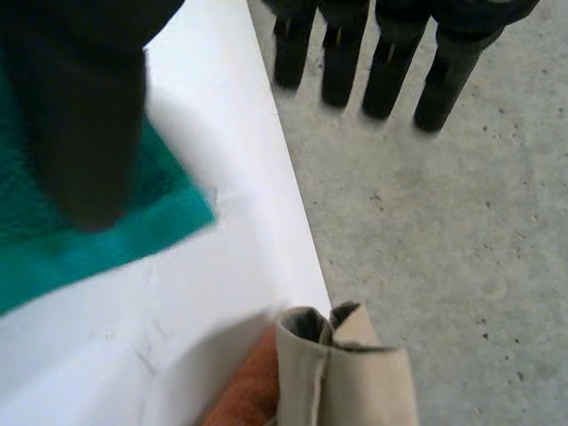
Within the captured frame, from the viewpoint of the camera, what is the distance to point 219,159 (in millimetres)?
286

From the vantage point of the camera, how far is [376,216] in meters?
0.51

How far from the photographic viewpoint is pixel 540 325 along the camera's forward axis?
1.552 ft

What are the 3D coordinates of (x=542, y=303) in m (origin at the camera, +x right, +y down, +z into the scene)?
(0.353, 0.126, 0.467)

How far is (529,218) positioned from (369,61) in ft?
0.97

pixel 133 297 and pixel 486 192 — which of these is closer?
pixel 133 297

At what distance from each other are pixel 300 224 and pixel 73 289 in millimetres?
368

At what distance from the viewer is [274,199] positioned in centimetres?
40.4

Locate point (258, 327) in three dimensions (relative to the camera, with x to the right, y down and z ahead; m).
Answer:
(-0.018, 0.095, 0.281)

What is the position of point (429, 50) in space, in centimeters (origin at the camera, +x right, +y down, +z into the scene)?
(19.2, -20.8, 45.0)

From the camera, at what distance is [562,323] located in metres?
0.47

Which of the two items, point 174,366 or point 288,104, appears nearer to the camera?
point 174,366

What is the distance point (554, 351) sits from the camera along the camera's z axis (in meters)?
0.47

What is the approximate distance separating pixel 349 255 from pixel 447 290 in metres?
0.15

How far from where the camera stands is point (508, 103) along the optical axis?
0.44 m

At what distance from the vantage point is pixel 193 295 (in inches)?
8.20

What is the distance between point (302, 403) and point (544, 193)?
46.7 centimetres

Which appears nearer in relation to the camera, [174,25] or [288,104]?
[174,25]

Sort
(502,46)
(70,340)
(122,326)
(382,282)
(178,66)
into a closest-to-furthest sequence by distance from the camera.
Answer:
(70,340) < (122,326) < (178,66) < (502,46) < (382,282)

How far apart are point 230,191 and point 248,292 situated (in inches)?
3.31

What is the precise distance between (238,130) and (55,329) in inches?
9.93

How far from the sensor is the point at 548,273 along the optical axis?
18.08 inches

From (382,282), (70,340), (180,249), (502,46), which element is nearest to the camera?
(70,340)
